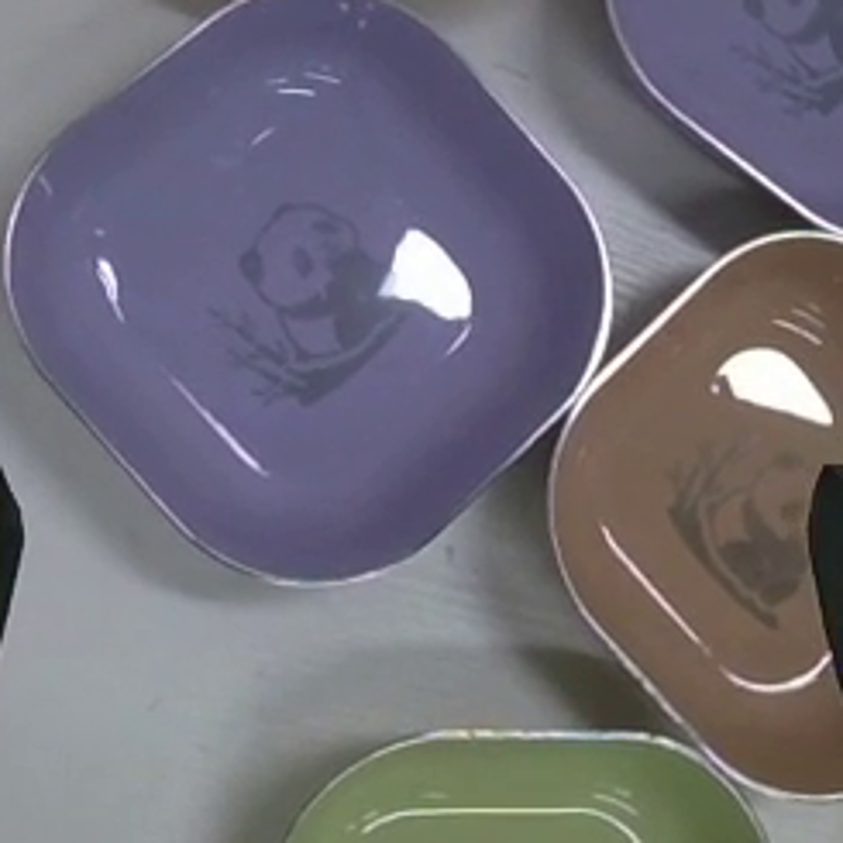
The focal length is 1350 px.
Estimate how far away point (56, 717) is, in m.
0.36
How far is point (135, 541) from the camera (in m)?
0.37
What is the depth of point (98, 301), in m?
0.37
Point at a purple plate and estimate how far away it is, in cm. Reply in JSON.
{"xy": [307, 276], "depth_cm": 39.0}
